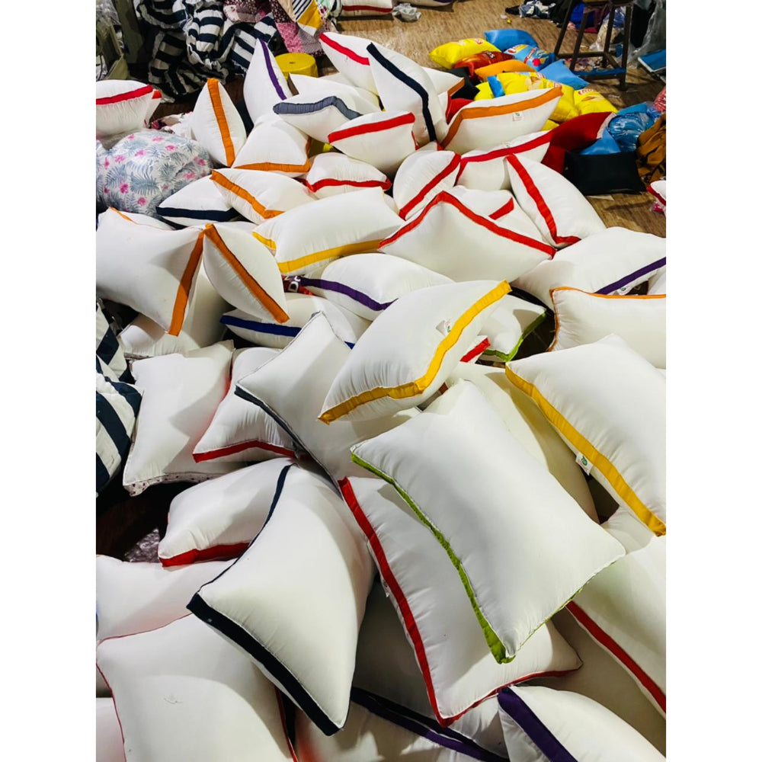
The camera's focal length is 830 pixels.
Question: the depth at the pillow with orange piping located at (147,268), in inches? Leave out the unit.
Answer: 108.7

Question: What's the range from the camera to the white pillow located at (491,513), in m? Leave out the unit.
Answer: 1.926

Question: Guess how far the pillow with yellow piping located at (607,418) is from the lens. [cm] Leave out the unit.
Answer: 211.7

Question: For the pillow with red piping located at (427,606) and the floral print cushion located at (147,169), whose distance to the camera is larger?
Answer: floral print cushion

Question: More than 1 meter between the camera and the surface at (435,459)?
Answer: yes

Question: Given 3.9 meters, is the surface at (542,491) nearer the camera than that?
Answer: yes

